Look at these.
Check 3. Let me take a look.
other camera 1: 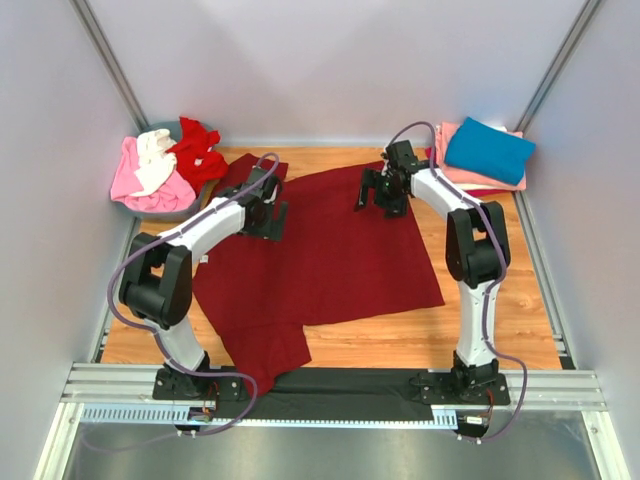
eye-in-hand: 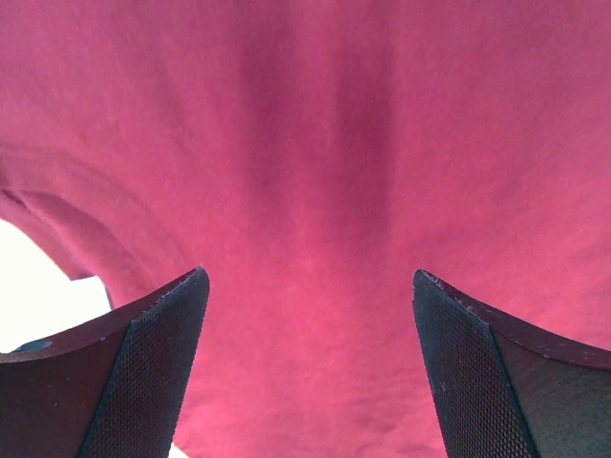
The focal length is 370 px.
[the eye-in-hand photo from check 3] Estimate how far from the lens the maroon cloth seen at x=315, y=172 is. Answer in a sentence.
The distance between the lens and the maroon cloth seen at x=315, y=172 is 0.192 m.
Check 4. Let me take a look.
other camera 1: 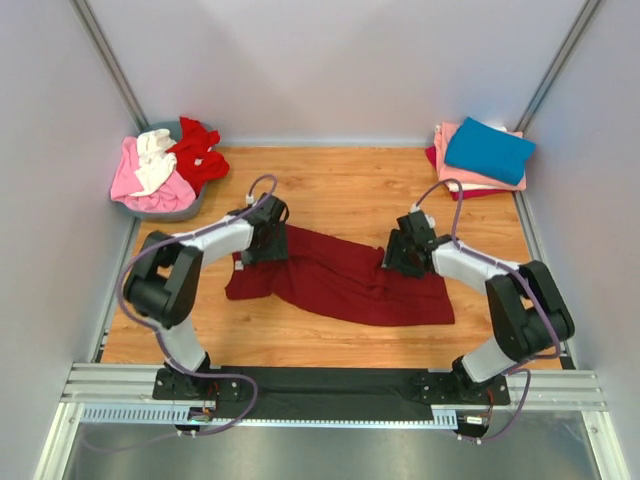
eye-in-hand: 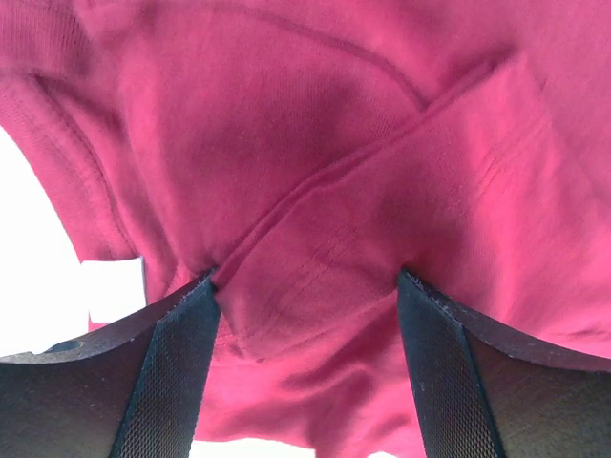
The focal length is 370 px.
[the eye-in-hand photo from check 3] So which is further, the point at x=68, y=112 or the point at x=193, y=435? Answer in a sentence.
In terms of distance to the camera, between the point at x=68, y=112 and the point at x=193, y=435 the larger belongs to the point at x=193, y=435.
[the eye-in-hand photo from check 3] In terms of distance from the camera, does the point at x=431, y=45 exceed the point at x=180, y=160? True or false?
False
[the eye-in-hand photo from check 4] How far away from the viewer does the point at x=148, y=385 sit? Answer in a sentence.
The camera sees the point at x=148, y=385 at a depth of 0.083 m.
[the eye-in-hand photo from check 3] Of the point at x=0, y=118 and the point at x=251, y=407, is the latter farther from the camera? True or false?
True
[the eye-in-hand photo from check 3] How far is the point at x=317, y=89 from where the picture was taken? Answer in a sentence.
In camera coordinates, the point at x=317, y=89 has a depth of 0.176 m.
